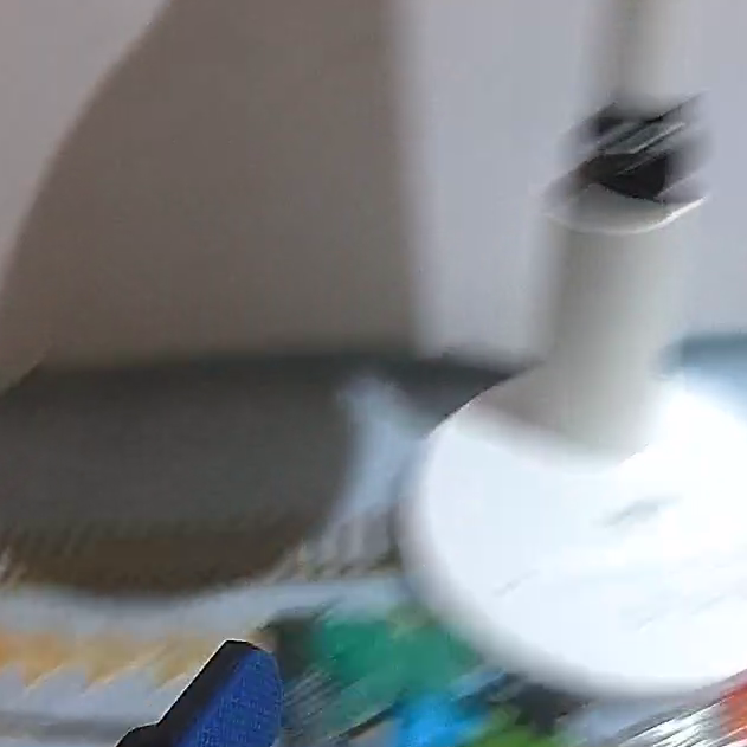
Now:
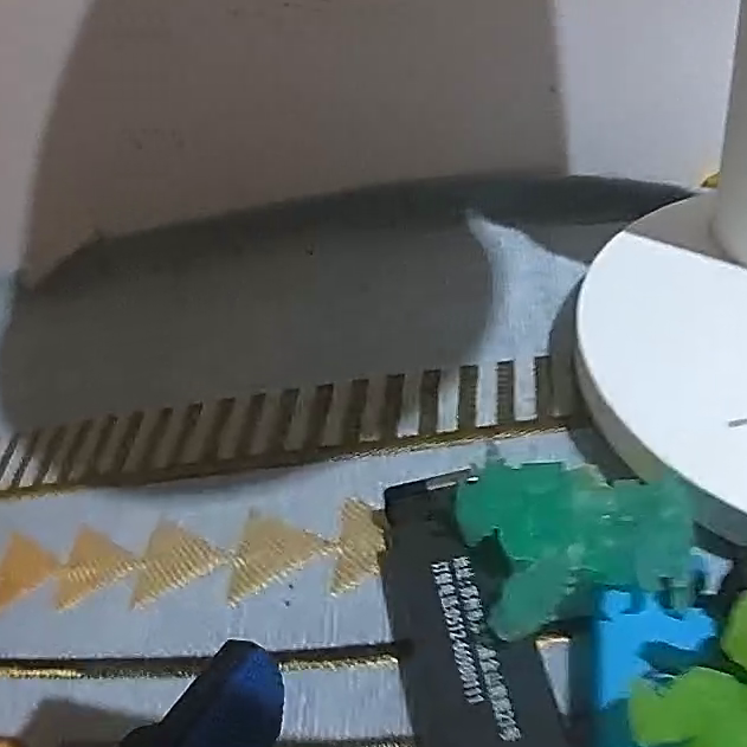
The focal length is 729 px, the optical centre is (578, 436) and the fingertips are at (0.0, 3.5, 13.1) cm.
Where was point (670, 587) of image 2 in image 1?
[459, 697]
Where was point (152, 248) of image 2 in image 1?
[95, 378]
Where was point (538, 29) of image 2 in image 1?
[411, 227]
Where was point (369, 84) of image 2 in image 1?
[275, 265]
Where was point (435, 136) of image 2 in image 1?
[328, 309]
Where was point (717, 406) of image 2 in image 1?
[506, 567]
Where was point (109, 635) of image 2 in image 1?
[69, 705]
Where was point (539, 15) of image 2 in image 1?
[412, 216]
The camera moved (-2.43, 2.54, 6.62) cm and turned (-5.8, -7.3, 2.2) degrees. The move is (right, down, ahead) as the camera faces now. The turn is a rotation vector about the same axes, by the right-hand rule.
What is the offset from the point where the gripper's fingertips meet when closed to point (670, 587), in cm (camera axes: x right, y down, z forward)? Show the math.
In image 1: (459, 697)
Lens distortion: too large to triangulate
Estimated depth ~ 13.5 cm
Right of the camera = (x - centre x) * depth / focal length = (670 - 578) * 13.5 / 729 = 1.7 cm
Down from the camera = (y - centre y) * depth / focal length = (587 - 436) * 13.5 / 729 = 2.8 cm
Offset = (right, down, depth) - fingertips = (1.7, 2.8, 13.5) - (0.0, 3.5, 13.1) = (1.7, -0.7, 0.4) cm
If I closed now, would that point be between the fingertips? maybe
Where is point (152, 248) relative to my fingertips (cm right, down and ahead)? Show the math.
In image 1: (95, 378)
Lens distortion: too large to triangulate
Estimated depth ~ 24.4 cm
Right of the camera ~ -16.7 cm
Down from the camera ~ -7.4 cm
Offset = (right, down, depth) - fingertips = (-16.7, -7.4, 24.4) - (0.0, 3.5, 13.1) = (-16.7, -10.9, 11.3) cm
If I closed now, would that point be between the fingertips? no
